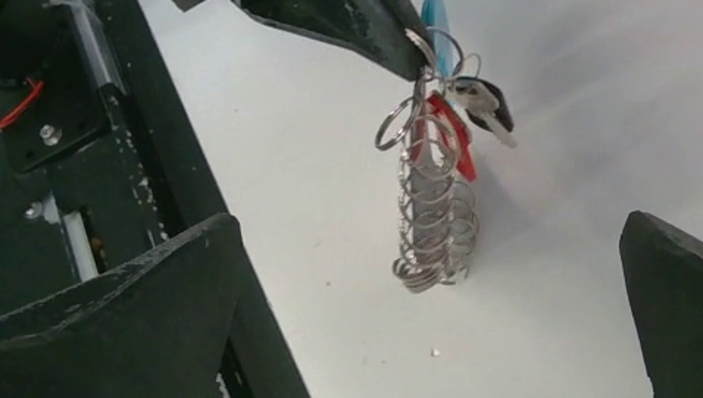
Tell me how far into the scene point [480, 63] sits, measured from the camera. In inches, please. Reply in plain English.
The camera sees point [480, 63] at a depth of 16.0 inches.
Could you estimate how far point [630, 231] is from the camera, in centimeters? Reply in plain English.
In camera coordinates, point [630, 231] has a depth of 13.9 centimeters.
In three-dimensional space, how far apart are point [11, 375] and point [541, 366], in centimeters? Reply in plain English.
The distance of point [11, 375] from point [541, 366] is about 29.8 centimeters.
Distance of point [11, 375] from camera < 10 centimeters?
yes
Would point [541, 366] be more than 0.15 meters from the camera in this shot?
yes
